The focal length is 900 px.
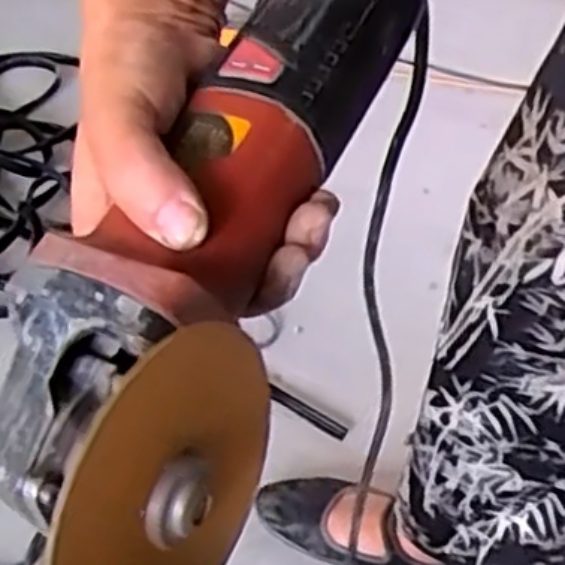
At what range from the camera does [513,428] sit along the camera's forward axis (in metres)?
0.692

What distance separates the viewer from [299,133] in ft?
1.054

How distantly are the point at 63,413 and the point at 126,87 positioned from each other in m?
0.119

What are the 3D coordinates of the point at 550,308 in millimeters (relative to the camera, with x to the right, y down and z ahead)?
(162, 16, 600)

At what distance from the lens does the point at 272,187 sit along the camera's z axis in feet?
1.031

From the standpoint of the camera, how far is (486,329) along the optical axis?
63.7cm

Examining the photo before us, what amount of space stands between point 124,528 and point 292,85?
0.544ft

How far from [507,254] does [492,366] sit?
103mm

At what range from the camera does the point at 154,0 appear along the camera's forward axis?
13.45 inches

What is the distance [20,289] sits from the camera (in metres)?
0.279

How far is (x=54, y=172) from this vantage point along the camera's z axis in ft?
4.833

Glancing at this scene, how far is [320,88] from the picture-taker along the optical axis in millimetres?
328

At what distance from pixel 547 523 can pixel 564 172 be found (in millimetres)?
370

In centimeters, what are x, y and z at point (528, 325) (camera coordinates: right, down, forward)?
(15.3, 2.7, 61.7)

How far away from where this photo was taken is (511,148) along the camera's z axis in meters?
0.561

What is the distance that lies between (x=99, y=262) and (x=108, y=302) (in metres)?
0.015

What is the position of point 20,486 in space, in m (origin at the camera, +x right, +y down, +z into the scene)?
(-0.075, 0.058, 0.249)
